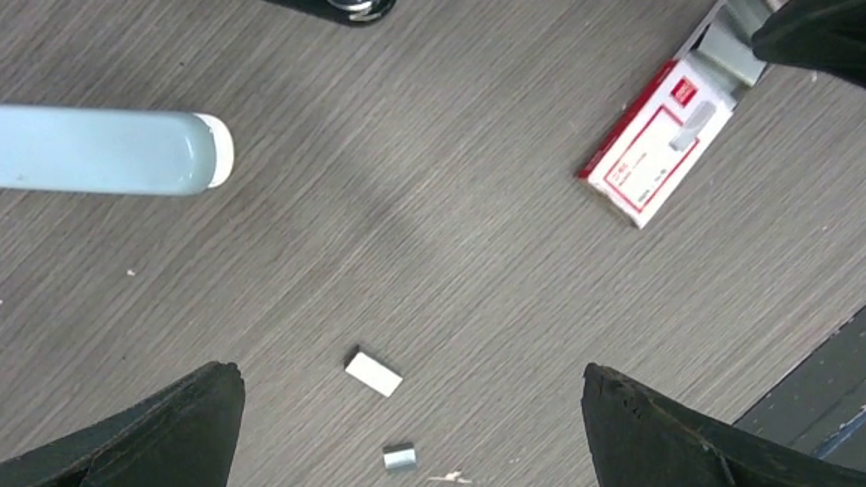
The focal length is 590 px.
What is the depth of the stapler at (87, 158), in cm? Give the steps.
Actual span ~ 2.7 cm
Edge pixels: (86, 191), (90, 109)
Span in pixels = sqrt((90 - 86)**2 + (191 - 109)**2) = 82 px
Distance = focal length * actual span / span in pixels = 590 * 2.7 / 82 = 19.4 cm
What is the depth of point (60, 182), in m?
0.196
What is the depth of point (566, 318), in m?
0.298
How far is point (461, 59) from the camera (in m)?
0.255
